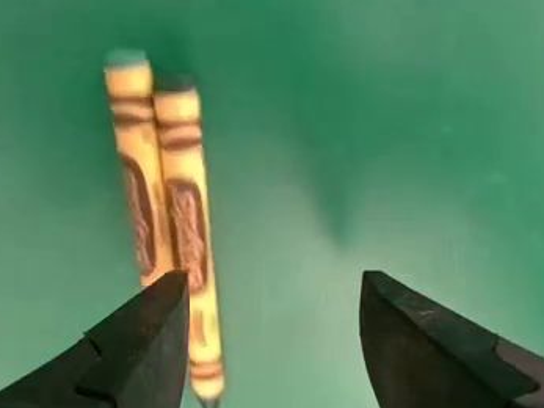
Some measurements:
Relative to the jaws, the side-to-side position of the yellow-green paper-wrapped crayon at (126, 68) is 3.1 cm to the left.
